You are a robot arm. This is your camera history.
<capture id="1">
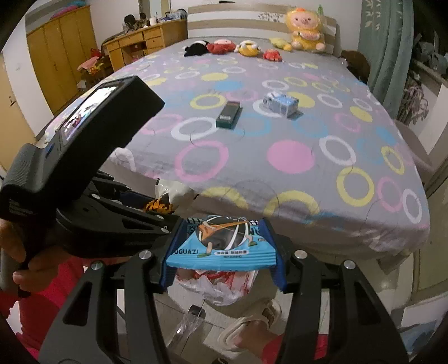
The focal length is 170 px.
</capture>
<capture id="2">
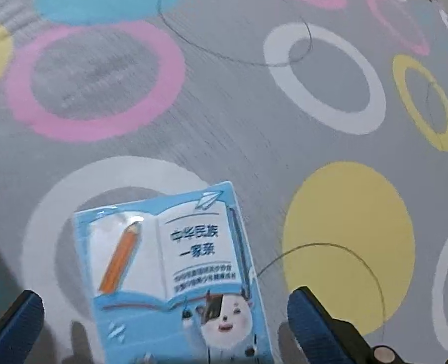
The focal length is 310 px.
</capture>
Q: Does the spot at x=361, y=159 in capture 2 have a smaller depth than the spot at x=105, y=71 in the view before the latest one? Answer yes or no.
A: yes
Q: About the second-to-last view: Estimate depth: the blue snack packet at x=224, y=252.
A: about 0.075 metres
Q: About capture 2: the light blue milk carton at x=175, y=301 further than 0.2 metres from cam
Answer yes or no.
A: no
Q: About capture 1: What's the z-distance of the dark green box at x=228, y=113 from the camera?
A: about 0.398 metres
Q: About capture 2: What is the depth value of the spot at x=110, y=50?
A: about 0.169 metres
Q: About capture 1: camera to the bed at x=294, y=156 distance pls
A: about 0.328 metres
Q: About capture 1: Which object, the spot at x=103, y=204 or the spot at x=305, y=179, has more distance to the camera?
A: the spot at x=305, y=179
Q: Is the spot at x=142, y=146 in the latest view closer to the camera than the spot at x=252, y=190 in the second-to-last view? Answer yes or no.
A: yes
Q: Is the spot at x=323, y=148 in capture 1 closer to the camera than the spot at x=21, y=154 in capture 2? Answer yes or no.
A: no
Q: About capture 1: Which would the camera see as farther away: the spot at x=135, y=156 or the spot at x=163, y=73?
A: the spot at x=163, y=73
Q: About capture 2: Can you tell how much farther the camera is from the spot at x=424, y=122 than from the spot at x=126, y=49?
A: about 0.065 metres
